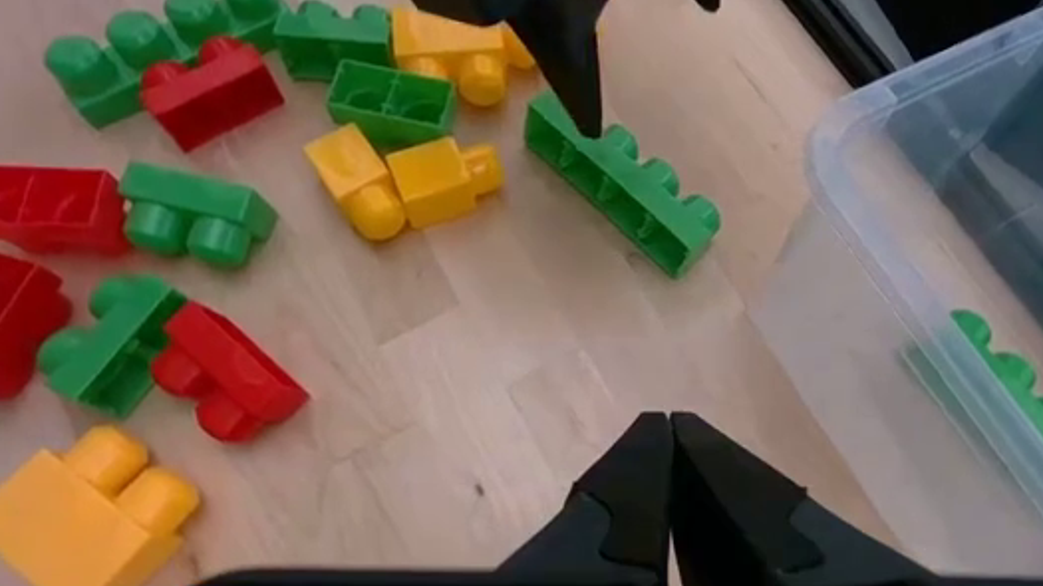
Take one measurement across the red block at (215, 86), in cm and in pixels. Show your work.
Real size ≈ 6.2 cm
Opposite edges: (155, 116), (264, 62)
Size in pixels = sqrt((264 - 155)^2 + (116 - 62)^2) = 122 px
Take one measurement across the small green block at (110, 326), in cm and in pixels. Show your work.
Real size ≈ 6.0 cm
Opposite edges: (82, 401), (130, 277)
Size in pixels = sqrt((130 - 82)^2 + (401 - 277)^2) = 133 px
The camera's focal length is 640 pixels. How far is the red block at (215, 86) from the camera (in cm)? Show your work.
Depth = focal length * real size / size in pixels = 640 * 6.2 / 122 = 32.5 cm
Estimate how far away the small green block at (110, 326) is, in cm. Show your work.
Depth = focal length * real size / size in pixels = 640 * 6.0 / 133 = 28.9 cm
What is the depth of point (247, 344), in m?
0.305
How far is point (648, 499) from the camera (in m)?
0.071
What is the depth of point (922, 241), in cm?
39.4
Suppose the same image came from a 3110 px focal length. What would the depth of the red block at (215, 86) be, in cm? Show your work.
Depth = focal length * real size / size in pixels = 3110 * 6.2 / 122 = 158.0 cm
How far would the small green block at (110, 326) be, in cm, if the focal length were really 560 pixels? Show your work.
Depth = focal length * real size / size in pixels = 560 * 6.0 / 133 = 25.3 cm
